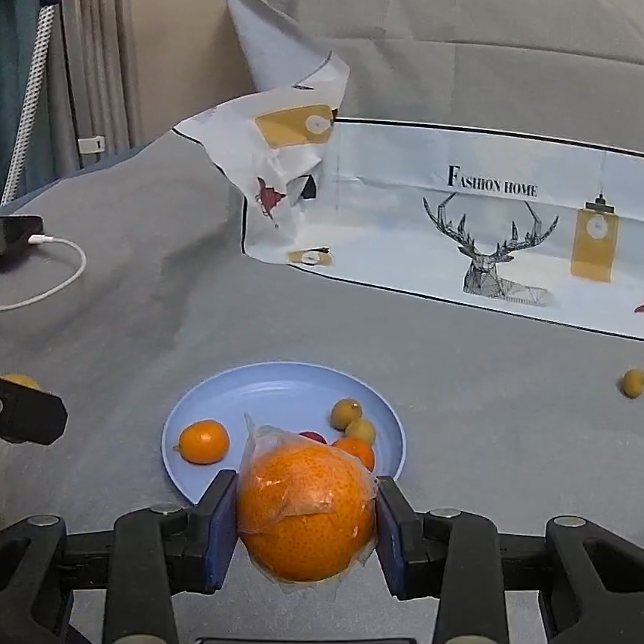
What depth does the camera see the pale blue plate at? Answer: approximately 50.8 cm
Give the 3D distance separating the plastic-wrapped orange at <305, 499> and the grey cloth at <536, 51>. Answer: approximately 72.7 cm
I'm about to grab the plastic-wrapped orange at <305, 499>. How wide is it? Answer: approximately 2.9 cm
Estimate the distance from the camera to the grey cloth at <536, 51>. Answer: approximately 62.0 cm
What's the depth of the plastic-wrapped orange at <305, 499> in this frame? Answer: approximately 11.4 cm
